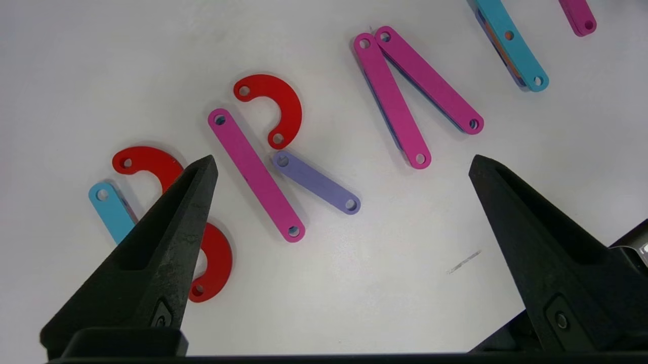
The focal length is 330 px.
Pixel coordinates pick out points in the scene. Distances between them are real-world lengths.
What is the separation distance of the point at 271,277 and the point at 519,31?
329 millimetres

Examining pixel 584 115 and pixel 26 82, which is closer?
pixel 26 82

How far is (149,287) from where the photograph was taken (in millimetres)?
72

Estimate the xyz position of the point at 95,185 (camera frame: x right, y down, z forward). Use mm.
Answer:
(-183, 5, 264)

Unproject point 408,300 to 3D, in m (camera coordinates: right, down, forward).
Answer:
(0.080, 0.111, 0.298)

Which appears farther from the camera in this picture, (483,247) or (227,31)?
(483,247)

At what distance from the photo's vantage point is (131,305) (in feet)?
0.22

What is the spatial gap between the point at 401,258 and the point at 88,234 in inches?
10.67

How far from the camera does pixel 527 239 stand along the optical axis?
89 mm

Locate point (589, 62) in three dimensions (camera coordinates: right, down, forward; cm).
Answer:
(26.4, -11.5, 31.8)

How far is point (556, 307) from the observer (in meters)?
0.08

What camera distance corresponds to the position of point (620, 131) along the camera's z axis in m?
0.32

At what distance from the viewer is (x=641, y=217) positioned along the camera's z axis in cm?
32.1

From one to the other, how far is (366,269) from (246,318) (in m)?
0.11

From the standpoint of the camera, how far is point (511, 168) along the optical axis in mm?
310

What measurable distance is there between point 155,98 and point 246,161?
0.10 metres

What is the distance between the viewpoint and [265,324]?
11.25 inches

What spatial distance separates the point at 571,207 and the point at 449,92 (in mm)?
169

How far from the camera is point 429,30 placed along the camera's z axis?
0.30 meters

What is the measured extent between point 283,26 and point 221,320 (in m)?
0.26

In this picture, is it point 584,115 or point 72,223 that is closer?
point 72,223
